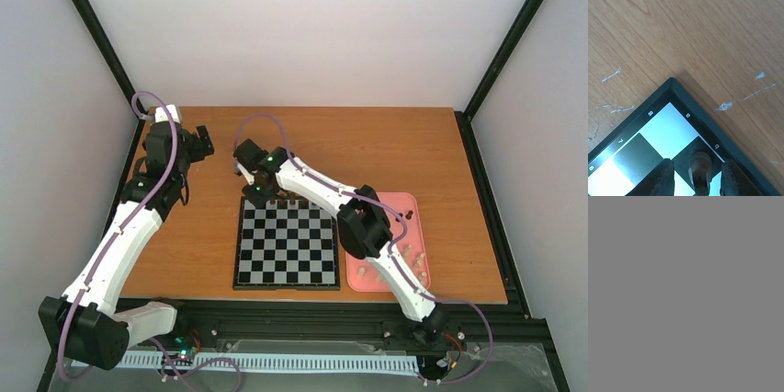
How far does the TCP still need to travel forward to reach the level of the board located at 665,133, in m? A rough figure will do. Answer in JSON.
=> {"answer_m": 0.04}
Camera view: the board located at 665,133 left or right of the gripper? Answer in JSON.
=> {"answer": "left"}
